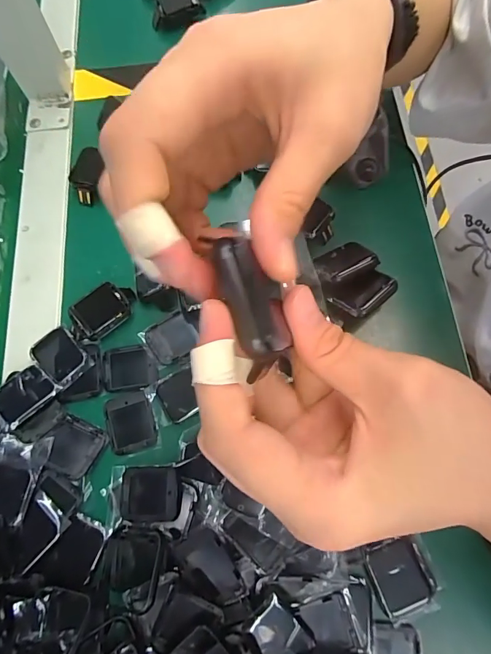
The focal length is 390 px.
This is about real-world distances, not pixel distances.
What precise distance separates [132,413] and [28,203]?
0.673 ft

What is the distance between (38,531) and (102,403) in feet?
0.28

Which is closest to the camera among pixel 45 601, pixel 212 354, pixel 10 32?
pixel 212 354

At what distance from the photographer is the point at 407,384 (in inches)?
4.86

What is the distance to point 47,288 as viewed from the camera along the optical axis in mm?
314

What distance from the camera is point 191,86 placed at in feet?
0.35

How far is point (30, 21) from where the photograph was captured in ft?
1.08

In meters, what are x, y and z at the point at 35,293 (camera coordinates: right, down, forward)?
(-0.167, -0.027, 0.314)

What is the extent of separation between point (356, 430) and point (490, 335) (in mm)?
206

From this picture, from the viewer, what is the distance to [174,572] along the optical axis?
0.768 feet

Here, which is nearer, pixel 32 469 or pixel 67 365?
pixel 32 469

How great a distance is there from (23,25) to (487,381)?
18.36 inches

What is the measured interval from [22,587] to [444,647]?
0.25m

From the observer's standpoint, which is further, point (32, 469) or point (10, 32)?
point (10, 32)

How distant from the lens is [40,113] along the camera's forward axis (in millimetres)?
366

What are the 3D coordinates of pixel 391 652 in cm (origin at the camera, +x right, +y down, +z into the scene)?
(8.6, 19.2, 23.1)

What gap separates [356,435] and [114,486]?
197 mm

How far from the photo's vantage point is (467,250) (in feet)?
1.08

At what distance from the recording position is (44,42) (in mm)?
347

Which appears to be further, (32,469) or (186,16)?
(186,16)

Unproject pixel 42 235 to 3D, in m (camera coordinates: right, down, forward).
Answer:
(-0.170, -0.076, 0.328)

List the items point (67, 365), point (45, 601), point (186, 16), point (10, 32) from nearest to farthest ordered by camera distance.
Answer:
point (45, 601) < point (67, 365) < point (10, 32) < point (186, 16)

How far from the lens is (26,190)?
0.34 meters
